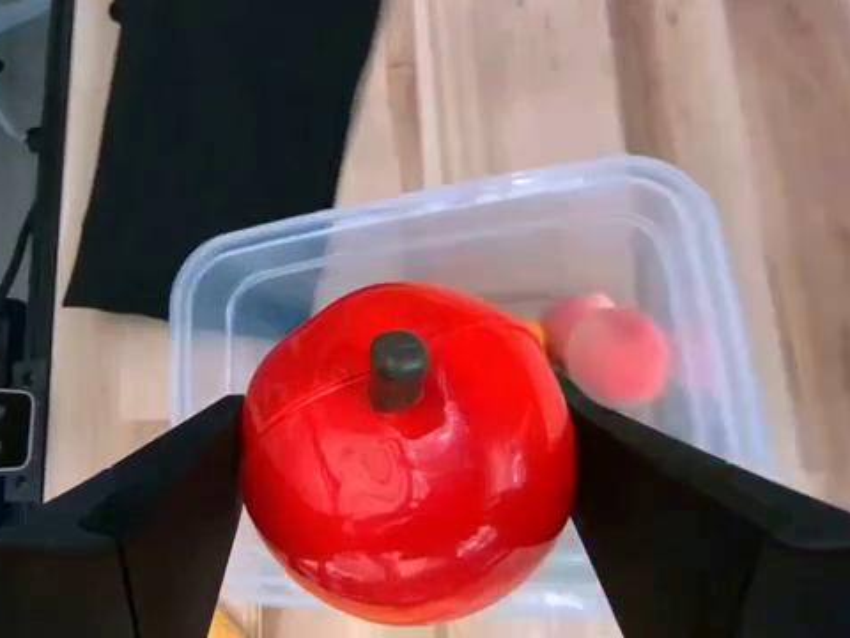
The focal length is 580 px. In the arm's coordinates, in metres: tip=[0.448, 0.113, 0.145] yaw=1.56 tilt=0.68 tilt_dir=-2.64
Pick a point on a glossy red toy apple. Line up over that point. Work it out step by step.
Glossy red toy apple: at (404, 443)
Where the gripper would land: (407, 419)
Gap right in the image ~ 0.008 m
Gap up in the image ~ -0.005 m
Image right, in the arm's axes = (cos(yaw), sin(yaw)) = (cos(1.56), sin(1.56)) = (0.011, 1.000)
Image up, in the arm's axes = (-sin(yaw), cos(yaw)) = (-1.000, 0.011)
Move = gap right * image right + gap up * image up = 0.008 * (0.011, 1.000) + (-0.005) * (-1.000, 0.011) = (0.005, 0.008) m
Target = tip + move = (0.448, 0.113) + (0.005, 0.008) = (0.453, 0.121) m
Length of the move = sqrt(0.005**2 + 0.008**2) = 0.009 m
Lined up to begin with (within 0.02 m)? 0.009 < 0.02, so yes
